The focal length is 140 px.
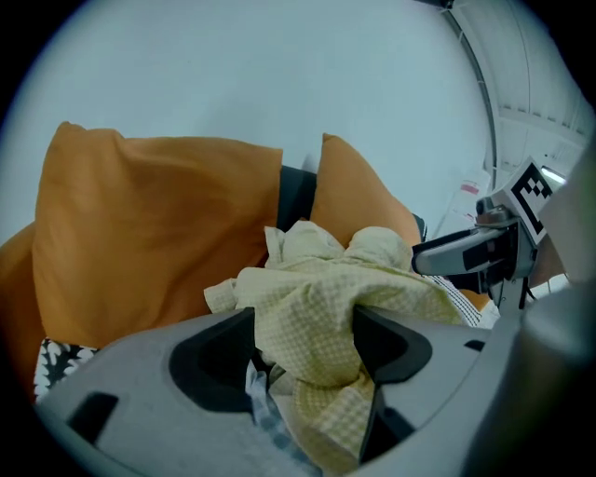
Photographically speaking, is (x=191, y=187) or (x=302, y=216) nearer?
(x=191, y=187)

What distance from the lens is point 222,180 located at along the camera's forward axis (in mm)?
187

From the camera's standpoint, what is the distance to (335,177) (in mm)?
268

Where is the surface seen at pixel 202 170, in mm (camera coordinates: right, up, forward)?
(-142, 96, 166)

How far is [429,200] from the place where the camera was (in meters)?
0.799

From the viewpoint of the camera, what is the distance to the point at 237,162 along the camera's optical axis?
21.1cm

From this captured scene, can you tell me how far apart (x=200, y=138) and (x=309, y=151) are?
332 millimetres

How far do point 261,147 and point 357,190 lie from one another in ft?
0.717

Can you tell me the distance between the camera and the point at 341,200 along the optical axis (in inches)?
9.67

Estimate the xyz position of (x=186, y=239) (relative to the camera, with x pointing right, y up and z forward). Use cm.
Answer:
(-15.0, -0.2, 15.4)

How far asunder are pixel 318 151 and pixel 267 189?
0.938 ft

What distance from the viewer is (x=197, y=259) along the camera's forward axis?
0.163 meters

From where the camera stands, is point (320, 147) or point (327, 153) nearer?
point (327, 153)

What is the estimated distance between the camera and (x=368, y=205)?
0.266 meters

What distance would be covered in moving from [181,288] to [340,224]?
0.250 meters

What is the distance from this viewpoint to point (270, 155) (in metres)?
0.273

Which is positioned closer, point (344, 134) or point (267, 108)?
point (267, 108)

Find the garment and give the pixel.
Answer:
(316, 317)
